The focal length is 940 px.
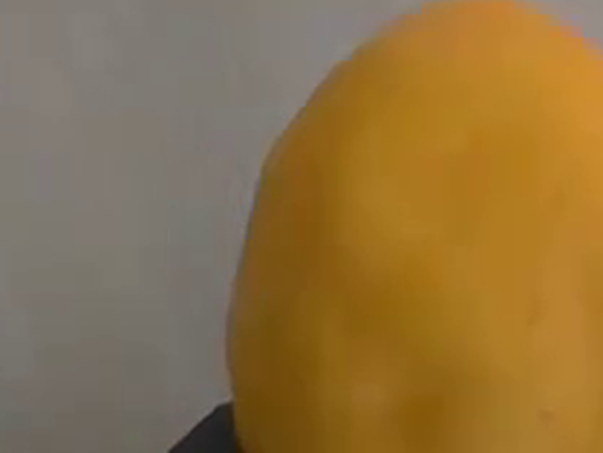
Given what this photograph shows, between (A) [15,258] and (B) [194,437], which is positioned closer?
(B) [194,437]

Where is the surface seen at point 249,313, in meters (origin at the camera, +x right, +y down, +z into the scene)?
(-0.005, 0.008, 0.090)

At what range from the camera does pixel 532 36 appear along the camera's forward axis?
0.301 ft

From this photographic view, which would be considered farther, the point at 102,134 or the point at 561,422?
the point at 102,134

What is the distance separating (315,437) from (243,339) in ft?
0.045

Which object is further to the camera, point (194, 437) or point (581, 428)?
point (194, 437)

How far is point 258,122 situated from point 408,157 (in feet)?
0.193

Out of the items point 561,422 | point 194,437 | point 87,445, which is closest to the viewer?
point 561,422

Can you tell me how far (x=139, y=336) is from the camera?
13.6 centimetres

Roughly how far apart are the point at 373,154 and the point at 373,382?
2.1 cm

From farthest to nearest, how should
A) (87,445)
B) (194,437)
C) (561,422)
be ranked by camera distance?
(87,445), (194,437), (561,422)

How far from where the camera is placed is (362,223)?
8.3 centimetres

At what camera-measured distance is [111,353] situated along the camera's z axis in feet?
0.447

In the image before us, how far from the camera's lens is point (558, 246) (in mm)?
79

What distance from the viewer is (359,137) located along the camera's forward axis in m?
0.087

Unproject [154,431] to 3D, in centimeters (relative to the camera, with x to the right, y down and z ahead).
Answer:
(-2.0, 2.9, 13.3)

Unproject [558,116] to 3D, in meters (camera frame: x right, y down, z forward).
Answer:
(0.023, -0.010, 0.084)

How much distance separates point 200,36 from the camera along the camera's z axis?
145 millimetres

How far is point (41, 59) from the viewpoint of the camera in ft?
0.487

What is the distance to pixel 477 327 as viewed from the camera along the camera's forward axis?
0.078 m

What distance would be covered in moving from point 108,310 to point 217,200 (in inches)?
0.88
